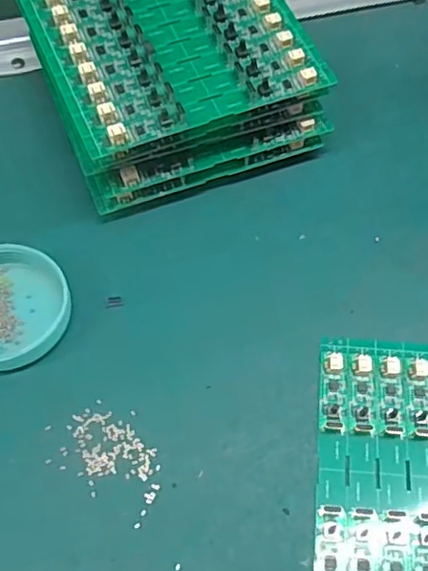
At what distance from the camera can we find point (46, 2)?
1.096ft

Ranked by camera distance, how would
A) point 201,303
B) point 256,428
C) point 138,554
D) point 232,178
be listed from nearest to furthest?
1. point 138,554
2. point 256,428
3. point 201,303
4. point 232,178

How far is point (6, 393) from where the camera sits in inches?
11.34

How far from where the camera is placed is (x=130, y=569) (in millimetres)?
244

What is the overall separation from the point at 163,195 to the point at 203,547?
18.7 centimetres

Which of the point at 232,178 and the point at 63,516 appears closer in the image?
the point at 63,516

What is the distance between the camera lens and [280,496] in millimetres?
259

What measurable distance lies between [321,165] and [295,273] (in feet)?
0.251

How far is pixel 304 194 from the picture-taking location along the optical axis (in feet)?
1.127

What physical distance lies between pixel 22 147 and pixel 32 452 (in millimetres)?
187

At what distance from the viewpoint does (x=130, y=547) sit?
24.8cm

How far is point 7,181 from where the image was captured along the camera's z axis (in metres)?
0.356

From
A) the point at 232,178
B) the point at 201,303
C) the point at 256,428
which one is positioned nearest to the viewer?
the point at 256,428

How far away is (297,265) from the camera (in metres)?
0.320

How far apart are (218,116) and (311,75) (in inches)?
2.16

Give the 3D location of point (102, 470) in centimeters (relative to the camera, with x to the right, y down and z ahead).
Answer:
(-5.0, 8.4, 26.5)

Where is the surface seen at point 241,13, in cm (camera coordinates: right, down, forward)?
(1.6, -15.0, 33.7)

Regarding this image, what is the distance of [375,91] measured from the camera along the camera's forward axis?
385mm

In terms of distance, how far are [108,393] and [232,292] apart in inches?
3.26

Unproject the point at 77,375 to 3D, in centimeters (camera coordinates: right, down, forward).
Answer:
(-6.6, 4.4, 28.9)

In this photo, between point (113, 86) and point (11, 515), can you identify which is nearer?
point (11, 515)

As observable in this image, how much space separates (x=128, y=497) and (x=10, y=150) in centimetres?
22.0

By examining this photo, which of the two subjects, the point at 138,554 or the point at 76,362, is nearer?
the point at 138,554
